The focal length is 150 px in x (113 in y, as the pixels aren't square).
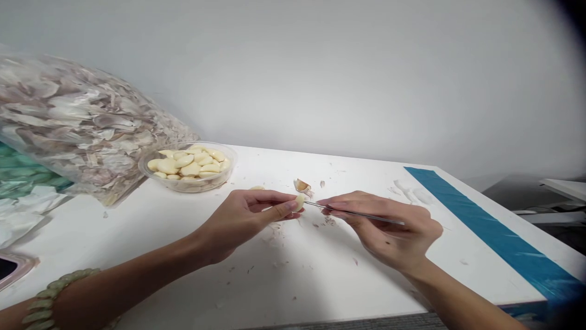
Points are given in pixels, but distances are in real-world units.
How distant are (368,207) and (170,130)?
0.342 meters

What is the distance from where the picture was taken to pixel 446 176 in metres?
0.527

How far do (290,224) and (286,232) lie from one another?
1.6cm

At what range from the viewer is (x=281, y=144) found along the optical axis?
0.602m

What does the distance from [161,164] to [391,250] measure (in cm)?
29.9

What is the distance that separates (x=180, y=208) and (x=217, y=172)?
90 millimetres

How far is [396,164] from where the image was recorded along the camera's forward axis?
1.695 ft

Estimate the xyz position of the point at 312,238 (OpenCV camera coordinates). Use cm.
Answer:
(2.9, 14.7, 22.2)

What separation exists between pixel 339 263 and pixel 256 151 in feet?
1.128

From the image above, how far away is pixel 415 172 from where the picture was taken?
496 mm

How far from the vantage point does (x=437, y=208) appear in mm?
361

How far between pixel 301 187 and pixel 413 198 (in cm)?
28.0

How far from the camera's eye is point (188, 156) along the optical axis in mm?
210

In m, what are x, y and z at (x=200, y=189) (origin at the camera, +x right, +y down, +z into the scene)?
(-0.154, 0.054, 0.232)

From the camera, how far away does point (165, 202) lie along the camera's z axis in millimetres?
210

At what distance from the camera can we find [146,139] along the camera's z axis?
0.687 feet

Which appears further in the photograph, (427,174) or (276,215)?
(427,174)

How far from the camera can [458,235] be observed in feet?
0.971

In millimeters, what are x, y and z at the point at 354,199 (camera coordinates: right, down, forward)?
(55, 42, 139)
